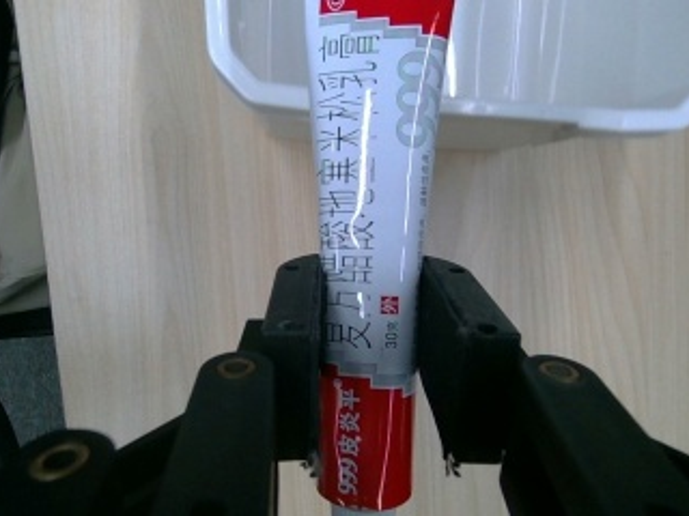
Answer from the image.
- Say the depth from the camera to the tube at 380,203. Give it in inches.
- 3.4in
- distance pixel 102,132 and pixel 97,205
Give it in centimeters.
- 4.2cm
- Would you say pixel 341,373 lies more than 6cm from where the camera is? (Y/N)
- Y
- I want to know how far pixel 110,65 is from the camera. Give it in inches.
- 10.1in
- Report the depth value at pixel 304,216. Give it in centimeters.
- 28.1cm
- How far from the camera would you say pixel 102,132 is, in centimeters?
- 25.8cm
